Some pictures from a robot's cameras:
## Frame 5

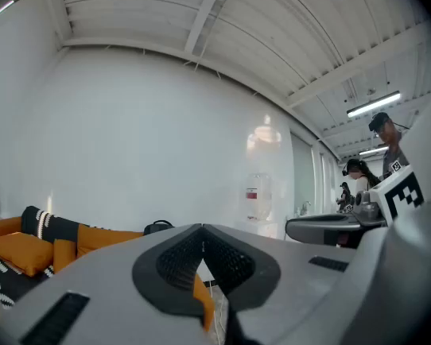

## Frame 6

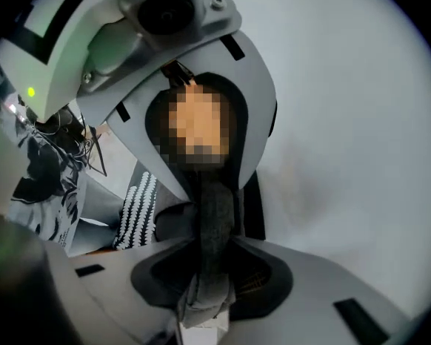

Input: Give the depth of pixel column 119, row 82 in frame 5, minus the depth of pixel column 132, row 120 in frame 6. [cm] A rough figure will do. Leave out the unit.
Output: 80
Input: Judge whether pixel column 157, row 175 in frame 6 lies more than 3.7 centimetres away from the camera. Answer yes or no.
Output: yes
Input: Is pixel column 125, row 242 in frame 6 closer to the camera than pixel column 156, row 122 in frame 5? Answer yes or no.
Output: yes
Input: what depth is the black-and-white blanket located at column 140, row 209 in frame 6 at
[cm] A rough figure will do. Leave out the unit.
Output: 50
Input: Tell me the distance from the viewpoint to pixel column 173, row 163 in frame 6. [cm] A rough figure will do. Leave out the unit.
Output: 9
